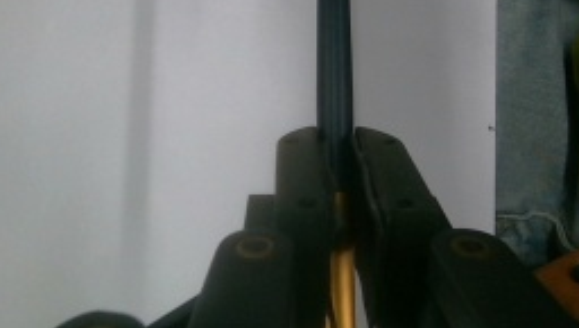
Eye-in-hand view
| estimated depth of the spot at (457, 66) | 20.9 centimeters |
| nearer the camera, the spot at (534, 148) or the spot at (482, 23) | the spot at (482, 23) |
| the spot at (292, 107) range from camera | 19.8 centimeters |
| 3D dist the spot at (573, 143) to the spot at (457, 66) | 11.4 centimeters |
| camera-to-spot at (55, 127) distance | 18.5 centimeters |
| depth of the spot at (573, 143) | 27.5 centimeters |
